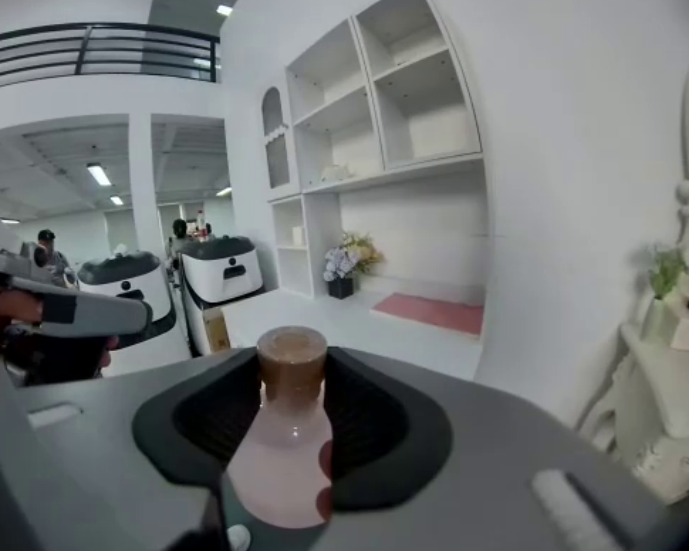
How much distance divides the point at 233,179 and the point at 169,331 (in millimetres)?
1519

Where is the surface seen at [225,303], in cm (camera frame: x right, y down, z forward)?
(-79.8, 20.7, 131.3)

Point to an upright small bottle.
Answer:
[277,456]

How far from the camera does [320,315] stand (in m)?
0.878

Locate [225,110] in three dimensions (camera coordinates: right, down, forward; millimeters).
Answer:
(-1163, -1704, 1581)

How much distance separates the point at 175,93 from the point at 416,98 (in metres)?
2.204

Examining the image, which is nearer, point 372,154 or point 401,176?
point 401,176

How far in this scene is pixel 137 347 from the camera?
34.81 inches

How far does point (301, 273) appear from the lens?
1.292m

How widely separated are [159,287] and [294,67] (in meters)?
1.449

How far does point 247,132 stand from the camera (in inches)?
56.57

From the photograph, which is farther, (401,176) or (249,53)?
(249,53)

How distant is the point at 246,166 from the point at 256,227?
1.844 feet

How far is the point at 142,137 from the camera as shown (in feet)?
3.660

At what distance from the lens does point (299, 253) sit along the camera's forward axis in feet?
4.120

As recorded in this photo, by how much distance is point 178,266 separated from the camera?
134.6 centimetres

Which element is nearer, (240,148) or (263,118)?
(263,118)

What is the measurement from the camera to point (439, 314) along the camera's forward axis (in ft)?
2.535
